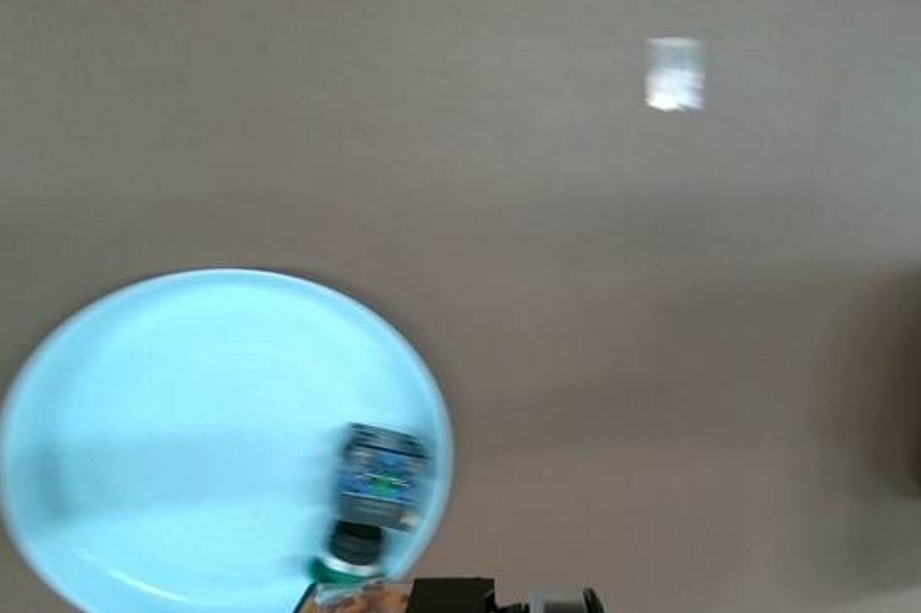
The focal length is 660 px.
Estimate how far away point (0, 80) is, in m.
0.235
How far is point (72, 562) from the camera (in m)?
0.291
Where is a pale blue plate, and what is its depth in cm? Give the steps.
Location: (172, 427)
Edges: (18, 546), (418, 358)
Size in the image = √((418 - 18)² + (546 - 358)²) = 442 px
True size ≈ 18.7 cm
Distance from the camera = focal length × true size / size in the image = 660 × 18.7 / 442 = 27.9 cm
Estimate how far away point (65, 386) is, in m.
0.269
